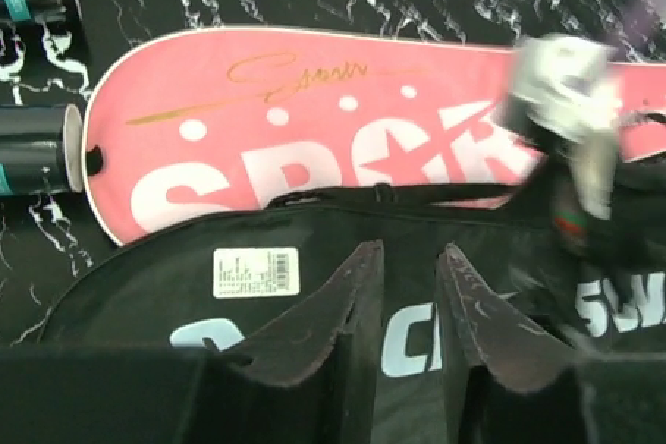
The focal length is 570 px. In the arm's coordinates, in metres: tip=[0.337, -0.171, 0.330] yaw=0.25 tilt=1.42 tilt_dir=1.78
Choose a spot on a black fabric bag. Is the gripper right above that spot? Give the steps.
Black fabric bag: at (151, 290)
Where the gripper would land: (276, 427)
Gap right in the image ≈ -0.101 m
Gap up in the image ≈ 0.081 m
Image right, in the arm's axes = (cos(yaw), sin(yaw)) = (cos(0.25), sin(0.25)) = (0.969, 0.247)
Image up, in the arm's axes = (-sin(yaw), cos(yaw)) = (-0.247, 0.969)
Move = gap right * image right + gap up * image up = -0.101 * (0.969, 0.247) + 0.081 * (-0.247, 0.969) = (-0.118, 0.054) m
Target = tip + move = (0.337, -0.171) + (-0.118, 0.054) = (0.219, -0.117) m
Length of the move = sqrt((-0.118)^2 + 0.054^2) = 0.130 m
Lined up (within 0.02 m)? 0.130 >= 0.02, so no
